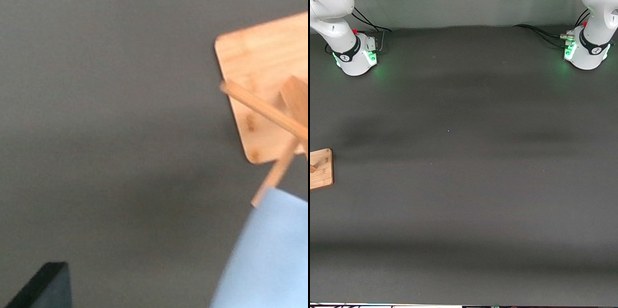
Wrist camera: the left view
| distance the spot at (50, 279) to the cup at (273, 307) | 14.8 cm |
| lens-to-spot at (254, 217) distance | 27.8 cm |
| depth at the cup at (273, 307) | 25.1 cm |
| the spot at (213, 190) camera distance | 59.3 cm |
